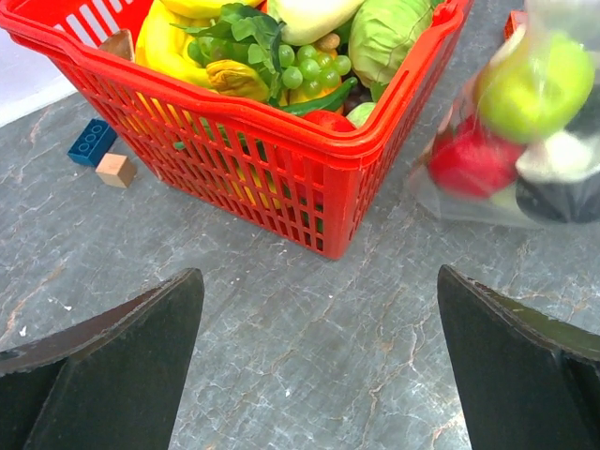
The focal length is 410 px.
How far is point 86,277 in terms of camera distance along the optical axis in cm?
46.8

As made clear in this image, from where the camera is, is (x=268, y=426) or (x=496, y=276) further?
(x=496, y=276)

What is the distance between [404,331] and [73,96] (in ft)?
1.893

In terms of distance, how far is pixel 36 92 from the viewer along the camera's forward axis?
620 millimetres

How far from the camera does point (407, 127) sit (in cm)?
46.8

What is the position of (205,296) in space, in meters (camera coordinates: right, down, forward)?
(-0.101, 0.077, 0.444)

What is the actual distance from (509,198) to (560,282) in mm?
169

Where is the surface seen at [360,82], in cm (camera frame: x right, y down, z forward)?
(6.2, -14.6, 41.3)

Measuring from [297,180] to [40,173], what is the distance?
41.7 centimetres

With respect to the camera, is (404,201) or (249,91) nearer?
(249,91)

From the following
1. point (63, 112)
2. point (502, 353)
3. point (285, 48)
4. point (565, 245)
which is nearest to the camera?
point (502, 353)

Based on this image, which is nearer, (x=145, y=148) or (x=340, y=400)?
(x=340, y=400)

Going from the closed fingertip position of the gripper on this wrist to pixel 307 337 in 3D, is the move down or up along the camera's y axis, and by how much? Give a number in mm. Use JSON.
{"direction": "down", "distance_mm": 96}

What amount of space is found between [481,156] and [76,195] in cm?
47.8

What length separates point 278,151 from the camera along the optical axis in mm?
299

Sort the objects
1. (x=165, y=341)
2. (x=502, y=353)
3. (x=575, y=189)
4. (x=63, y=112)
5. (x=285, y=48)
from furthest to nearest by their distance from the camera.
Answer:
(x=63, y=112), (x=285, y=48), (x=575, y=189), (x=165, y=341), (x=502, y=353)

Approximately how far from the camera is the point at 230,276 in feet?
1.488

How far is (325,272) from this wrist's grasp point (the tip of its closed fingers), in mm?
300

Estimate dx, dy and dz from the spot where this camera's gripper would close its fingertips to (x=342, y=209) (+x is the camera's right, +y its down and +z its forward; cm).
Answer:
(2.7, -3.1, 17.1)

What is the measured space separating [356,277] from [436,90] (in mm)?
315

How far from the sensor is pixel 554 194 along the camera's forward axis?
285 mm

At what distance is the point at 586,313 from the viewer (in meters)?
0.399

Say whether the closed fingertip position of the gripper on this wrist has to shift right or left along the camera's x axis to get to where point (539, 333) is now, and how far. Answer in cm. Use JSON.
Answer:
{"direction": "right", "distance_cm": 4.4}

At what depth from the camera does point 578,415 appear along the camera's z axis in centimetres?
6.4

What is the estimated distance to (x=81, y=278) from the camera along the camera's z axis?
467mm

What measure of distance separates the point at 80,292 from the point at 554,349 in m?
0.485

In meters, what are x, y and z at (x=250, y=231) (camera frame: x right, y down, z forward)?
(-0.057, 0.007, 0.480)
